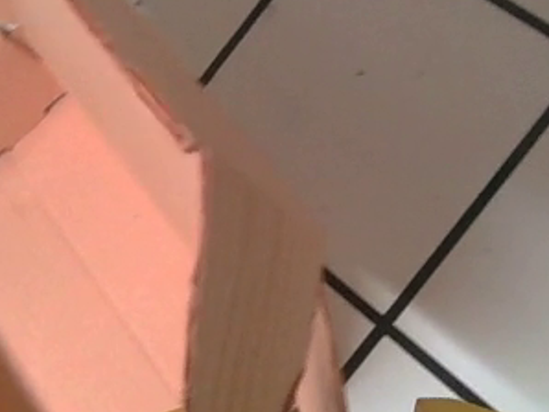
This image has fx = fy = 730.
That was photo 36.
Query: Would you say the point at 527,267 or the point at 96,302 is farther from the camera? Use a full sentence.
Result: Between the point at 527,267 and the point at 96,302, the more distant from the lens is the point at 96,302.
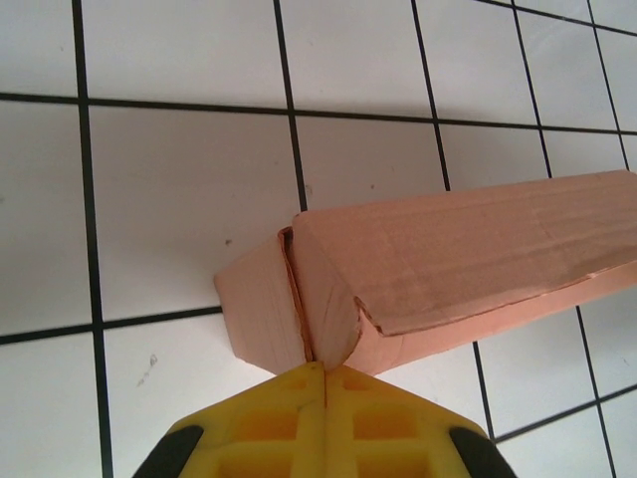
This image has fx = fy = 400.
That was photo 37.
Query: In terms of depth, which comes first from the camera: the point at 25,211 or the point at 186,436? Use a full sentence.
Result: For the point at 25,211 versus the point at 186,436, closer to the camera is the point at 186,436.
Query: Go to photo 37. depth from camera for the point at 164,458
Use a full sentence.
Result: Relative to the camera, the point at 164,458 sits at a depth of 5.6 cm.
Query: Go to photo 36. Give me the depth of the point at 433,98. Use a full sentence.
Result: The distance from the camera to the point at 433,98 is 22.3 cm.
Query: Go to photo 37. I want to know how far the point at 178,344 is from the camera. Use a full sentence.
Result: Judging by eye, the point at 178,344 is 17.4 cm from the camera.
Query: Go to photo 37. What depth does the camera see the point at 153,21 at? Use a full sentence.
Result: The picture puts the point at 153,21 at a depth of 19.4 cm.
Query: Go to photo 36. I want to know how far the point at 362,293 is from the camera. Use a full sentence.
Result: The estimated depth of the point at 362,293 from the camera is 22.1 cm.
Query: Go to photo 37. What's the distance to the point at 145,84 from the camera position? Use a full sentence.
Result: From the lens, the point at 145,84 is about 18.7 cm away.
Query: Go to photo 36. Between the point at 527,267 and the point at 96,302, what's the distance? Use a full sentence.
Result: The distance of the point at 527,267 from the point at 96,302 is about 14.1 cm.
